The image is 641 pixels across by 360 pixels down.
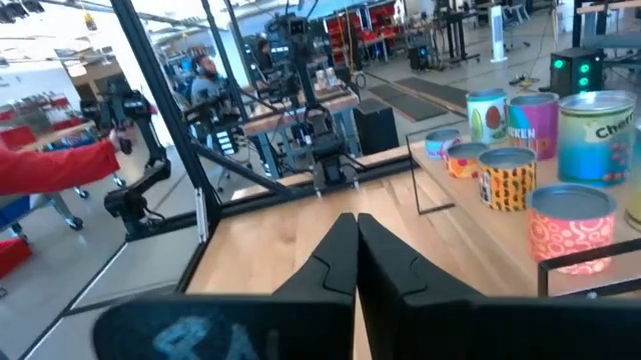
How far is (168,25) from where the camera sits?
12.108 feet

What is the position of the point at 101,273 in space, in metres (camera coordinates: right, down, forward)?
(-1.776, 0.780, 2.614)

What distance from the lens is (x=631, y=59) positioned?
130.52 inches

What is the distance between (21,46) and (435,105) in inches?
203.66

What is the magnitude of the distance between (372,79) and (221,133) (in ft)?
11.976

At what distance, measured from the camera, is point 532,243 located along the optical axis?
0.303m

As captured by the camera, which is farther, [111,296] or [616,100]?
[111,296]

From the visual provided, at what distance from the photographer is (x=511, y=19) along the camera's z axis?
17.670ft

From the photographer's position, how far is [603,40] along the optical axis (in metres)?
3.417

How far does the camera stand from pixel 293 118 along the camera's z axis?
2.188 meters

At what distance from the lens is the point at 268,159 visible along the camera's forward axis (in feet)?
8.366

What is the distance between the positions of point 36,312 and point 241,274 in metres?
2.640

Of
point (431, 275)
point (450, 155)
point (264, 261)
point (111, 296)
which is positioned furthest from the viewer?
point (111, 296)

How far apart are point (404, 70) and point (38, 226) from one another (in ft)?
19.377

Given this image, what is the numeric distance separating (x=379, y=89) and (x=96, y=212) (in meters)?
4.322

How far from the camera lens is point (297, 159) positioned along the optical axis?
318.5 centimetres

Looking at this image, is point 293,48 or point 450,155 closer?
point 450,155

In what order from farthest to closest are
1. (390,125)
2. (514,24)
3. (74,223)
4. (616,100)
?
(514,24), (74,223), (390,125), (616,100)

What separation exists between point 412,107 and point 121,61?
4.008m

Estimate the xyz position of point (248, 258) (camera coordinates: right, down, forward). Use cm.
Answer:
(-15.6, 17.9, 71.9)

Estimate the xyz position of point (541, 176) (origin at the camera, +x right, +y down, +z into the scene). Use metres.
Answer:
(0.301, -0.002, 0.432)

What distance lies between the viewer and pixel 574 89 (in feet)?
10.250

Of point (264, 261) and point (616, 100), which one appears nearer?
point (616, 100)
